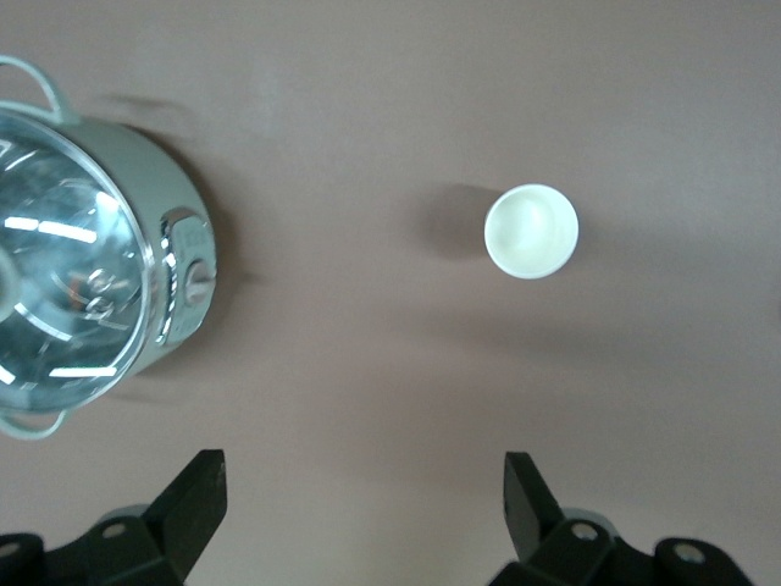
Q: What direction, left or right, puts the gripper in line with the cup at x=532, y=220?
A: right
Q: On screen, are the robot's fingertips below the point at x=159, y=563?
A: no
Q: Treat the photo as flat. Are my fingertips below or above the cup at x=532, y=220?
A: below
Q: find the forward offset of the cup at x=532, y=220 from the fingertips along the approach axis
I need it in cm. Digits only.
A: 31.4
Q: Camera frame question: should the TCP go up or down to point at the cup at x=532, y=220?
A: up
